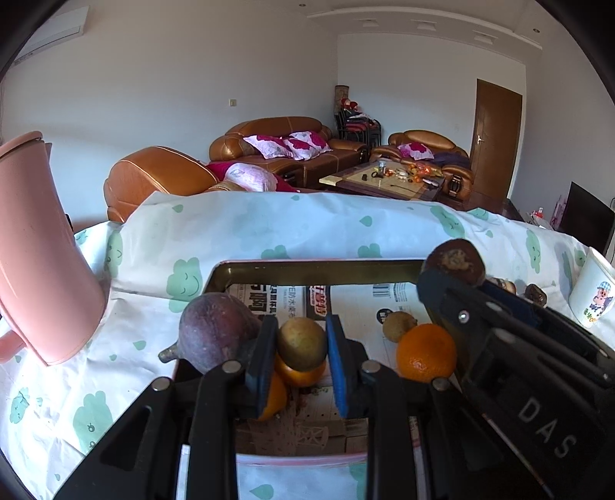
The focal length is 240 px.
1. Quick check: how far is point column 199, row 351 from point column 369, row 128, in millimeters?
4161 mm.
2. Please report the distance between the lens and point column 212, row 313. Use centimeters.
10.8 cm.
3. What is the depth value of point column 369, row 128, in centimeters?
335.9 cm.
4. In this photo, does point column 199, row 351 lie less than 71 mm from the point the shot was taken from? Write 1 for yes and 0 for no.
0
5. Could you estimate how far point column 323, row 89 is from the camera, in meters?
3.282 m.
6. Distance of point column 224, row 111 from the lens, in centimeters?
216.2 cm.
